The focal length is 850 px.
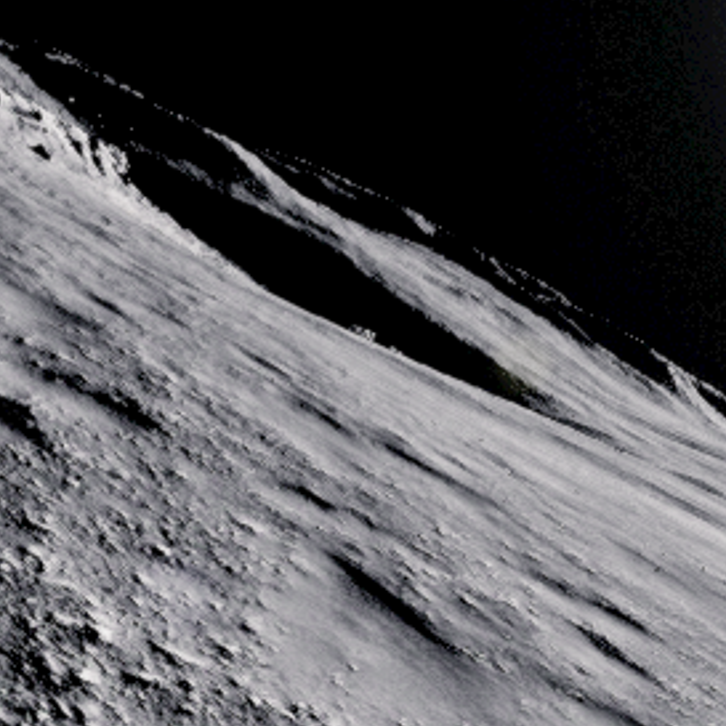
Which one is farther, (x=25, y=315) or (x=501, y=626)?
(x=25, y=315)

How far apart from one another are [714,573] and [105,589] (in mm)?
9684

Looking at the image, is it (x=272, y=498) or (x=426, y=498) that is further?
(x=426, y=498)

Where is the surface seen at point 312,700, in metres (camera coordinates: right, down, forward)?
(-0.20, 1.36, 3.25)

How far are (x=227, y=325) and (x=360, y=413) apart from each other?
2.48 metres

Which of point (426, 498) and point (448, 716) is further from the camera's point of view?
point (426, 498)

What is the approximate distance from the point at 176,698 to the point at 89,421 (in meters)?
2.63

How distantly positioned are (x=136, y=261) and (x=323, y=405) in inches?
224

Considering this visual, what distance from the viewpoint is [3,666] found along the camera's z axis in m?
2.63

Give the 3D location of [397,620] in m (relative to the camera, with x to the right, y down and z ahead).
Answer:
(0.19, 1.40, 4.40)

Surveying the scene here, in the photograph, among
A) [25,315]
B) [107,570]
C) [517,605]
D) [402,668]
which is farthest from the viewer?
[25,315]

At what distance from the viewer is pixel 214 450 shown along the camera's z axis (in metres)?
5.75

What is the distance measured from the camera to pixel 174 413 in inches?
242

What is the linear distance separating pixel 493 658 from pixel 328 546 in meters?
1.17

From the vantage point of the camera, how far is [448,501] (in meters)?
7.58

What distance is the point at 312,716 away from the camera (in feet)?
10.3

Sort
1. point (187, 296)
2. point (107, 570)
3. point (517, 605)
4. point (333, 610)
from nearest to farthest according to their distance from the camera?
point (107, 570) < point (333, 610) < point (517, 605) < point (187, 296)

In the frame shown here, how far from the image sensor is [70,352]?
21.1 ft

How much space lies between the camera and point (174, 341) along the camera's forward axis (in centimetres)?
855

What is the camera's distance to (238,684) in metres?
3.12

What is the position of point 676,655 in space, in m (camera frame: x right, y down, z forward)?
(2.41, 2.27, 6.26)

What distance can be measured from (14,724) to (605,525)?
357 inches

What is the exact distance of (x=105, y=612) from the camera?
3.19 metres
